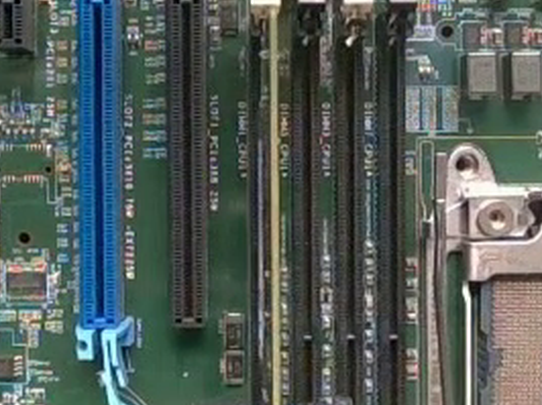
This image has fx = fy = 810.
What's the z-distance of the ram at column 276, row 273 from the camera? Approx. 19.3 centimetres.
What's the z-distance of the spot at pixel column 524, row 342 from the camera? Approx. 19.8 centimetres.
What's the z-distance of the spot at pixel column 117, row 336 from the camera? Approx. 18.2 centimetres.
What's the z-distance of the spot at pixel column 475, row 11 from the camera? Approx. 19.5 centimetres.
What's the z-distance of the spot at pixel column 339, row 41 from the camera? Approx. 18.9 centimetres.
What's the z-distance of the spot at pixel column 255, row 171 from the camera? Approx. 19.2 centimetres.
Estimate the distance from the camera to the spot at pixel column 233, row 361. Approx. 19.6 centimetres.
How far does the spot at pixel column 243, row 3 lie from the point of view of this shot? Approx. 19.1 centimetres.
